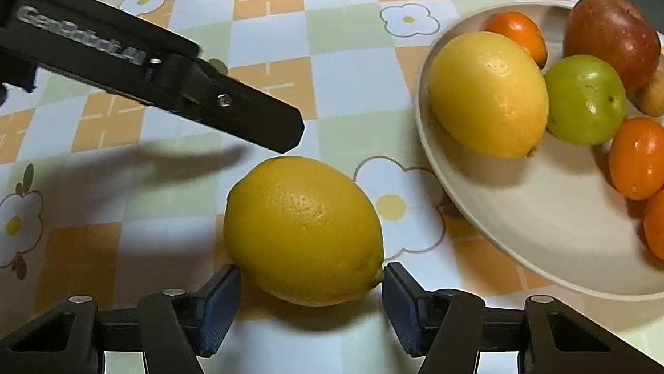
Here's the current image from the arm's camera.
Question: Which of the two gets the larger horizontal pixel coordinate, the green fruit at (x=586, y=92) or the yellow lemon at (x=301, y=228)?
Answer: The green fruit

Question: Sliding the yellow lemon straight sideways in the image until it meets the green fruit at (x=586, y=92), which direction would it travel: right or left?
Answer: Right

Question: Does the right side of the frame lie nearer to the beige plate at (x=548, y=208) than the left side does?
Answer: Yes

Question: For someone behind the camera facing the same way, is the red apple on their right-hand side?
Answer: Yes

